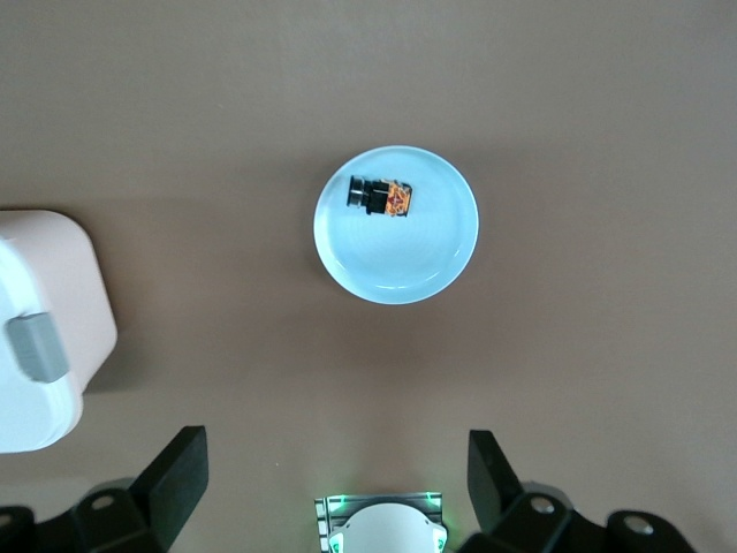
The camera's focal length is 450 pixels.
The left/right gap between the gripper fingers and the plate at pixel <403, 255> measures 53 mm right.
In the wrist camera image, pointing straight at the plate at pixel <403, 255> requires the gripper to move up.
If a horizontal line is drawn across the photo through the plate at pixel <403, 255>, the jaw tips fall below it.
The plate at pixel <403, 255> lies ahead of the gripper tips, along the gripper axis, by 378 mm.
